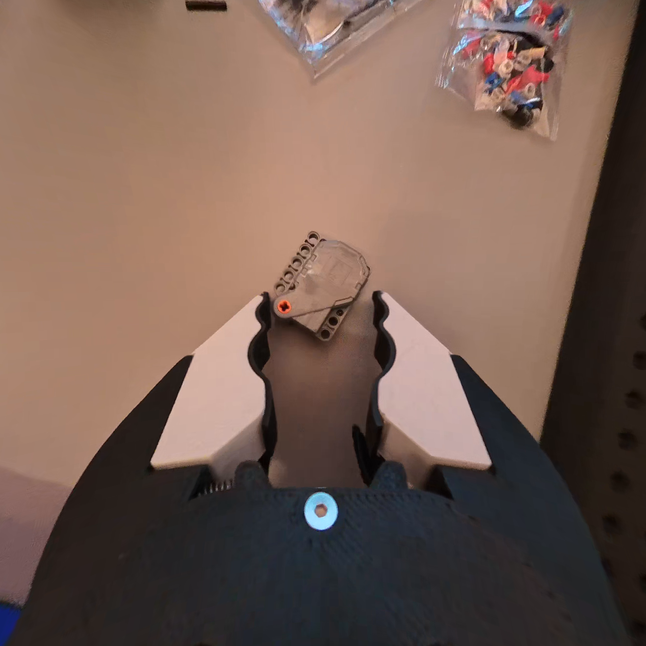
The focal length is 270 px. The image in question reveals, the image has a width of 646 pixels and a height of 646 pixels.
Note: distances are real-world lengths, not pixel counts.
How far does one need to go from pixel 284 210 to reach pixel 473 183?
4.72 inches

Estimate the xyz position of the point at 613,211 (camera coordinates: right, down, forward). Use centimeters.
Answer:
(17.7, -6.8, 16.5)

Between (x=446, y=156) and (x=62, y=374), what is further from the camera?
(x=446, y=156)

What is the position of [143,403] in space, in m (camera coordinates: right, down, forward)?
(-0.049, 0.022, 0.075)

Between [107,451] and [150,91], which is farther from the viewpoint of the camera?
[150,91]

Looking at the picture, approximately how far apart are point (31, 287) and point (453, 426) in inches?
8.24

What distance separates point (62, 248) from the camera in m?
0.148

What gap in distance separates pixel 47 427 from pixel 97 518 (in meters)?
0.134

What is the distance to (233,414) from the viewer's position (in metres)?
0.071

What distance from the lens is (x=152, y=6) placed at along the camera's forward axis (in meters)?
0.164

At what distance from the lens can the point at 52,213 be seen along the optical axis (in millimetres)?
149

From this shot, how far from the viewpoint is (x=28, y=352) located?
0.142 m

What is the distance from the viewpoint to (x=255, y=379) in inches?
3.20

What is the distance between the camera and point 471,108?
0.573 feet

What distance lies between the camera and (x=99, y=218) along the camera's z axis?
15.1 centimetres

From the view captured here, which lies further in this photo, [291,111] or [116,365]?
[291,111]

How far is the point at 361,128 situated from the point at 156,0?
14.6 cm
